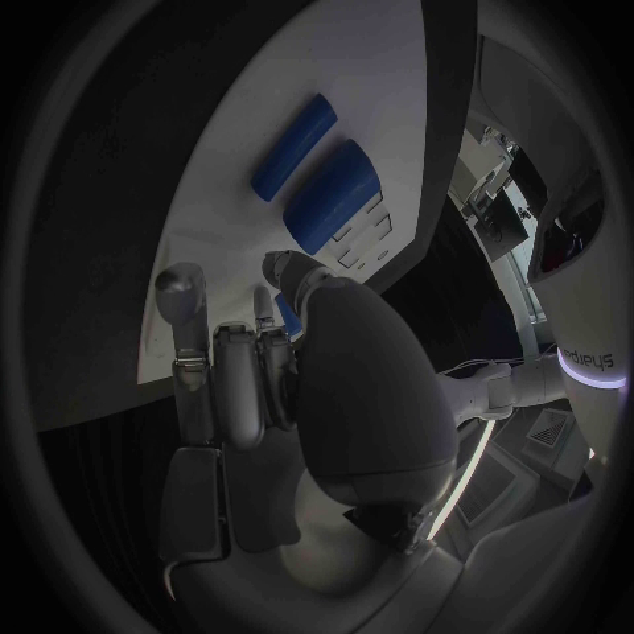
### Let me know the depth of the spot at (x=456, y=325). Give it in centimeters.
The spot at (x=456, y=325) sits about 109.5 cm away.

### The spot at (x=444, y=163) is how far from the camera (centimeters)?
15.9 cm from the camera.

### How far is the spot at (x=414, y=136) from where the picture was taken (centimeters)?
11.0 cm or so.

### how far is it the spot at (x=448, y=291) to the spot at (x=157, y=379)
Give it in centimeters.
Around 158.6 cm.

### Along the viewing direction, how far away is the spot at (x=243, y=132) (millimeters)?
Around 64 mm.

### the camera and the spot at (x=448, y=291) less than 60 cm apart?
No

